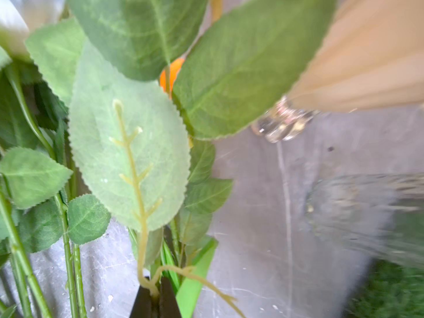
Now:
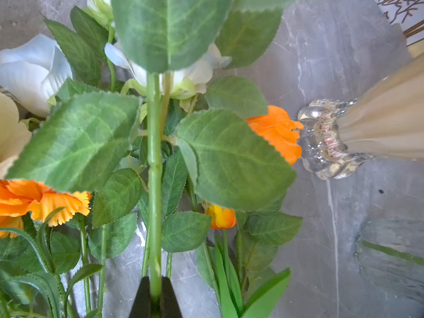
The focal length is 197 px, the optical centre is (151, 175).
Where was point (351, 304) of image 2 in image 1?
[303, 262]
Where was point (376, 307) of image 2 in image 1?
[326, 261]
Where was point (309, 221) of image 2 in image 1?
[260, 186]
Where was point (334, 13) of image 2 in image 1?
out of view
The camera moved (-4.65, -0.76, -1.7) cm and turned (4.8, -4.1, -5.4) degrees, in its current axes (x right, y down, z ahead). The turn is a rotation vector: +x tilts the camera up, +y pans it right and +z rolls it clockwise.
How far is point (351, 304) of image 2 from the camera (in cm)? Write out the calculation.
Match in image 1: (303, 262)
Lens distortion: small, but non-square pixels can throw off triangulation
Depth ~ 22.3 cm
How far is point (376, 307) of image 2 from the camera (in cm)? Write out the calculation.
Match in image 1: (326, 261)
Lens distortion: small, but non-square pixels can throw off triangulation
Depth ~ 22.7 cm
